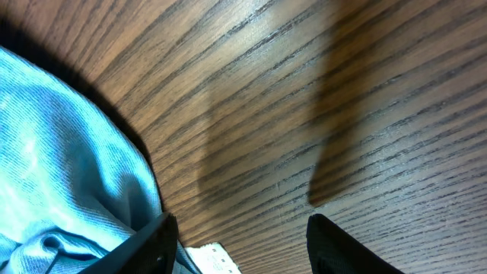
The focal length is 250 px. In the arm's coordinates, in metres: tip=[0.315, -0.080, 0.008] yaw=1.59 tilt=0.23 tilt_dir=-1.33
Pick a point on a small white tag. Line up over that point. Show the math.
Small white tag: at (210, 257)
Spot straight below the gripper: (249, 197)
Gap right in the image ≈ -0.022 m
Gap up in the image ≈ -0.048 m
Image right, in the arm's axes = (cos(yaw), sin(yaw)) = (cos(1.59), sin(1.59)) = (-0.019, 1.000)
Image up, in the arm's axes = (-sin(yaw), cos(yaw)) = (-1.000, -0.019)
Move = gap right × image right + gap up × image up = -0.022 × (-0.019, 1.000) + (-0.048) × (-1.000, -0.019) = (0.048, -0.021) m
Goal = tip + move = (0.315, -0.080) + (0.048, -0.021) = (0.363, -0.101) m
Length of the move = √(0.048² + (-0.021)²) = 0.052 m
Lined up before moving (within 0.02 m)? 0.052 ≥ 0.02, so no
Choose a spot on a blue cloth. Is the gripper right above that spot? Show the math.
Blue cloth: at (80, 197)
Spot straight below the gripper: (249, 197)
Gap right in the image ≈ -0.065 m
Gap up in the image ≈ 0.007 m
Image right, in the arm's axes = (cos(yaw), sin(yaw)) = (cos(1.59), sin(1.59)) = (-0.019, 1.000)
Image up, in the arm's axes = (-sin(yaw), cos(yaw)) = (-1.000, -0.019)
Move = gap right × image right + gap up × image up = -0.065 × (-0.019, 1.000) + 0.007 × (-1.000, -0.019) = (-0.006, -0.065) m
Goal = tip + move = (0.315, -0.080) + (-0.006, -0.065) = (0.309, -0.145) m
Length of the move = √((-0.006)² + (-0.065)²) = 0.065 m
Lined up (within 0.02 m)? 0.065 ≥ 0.02, so no
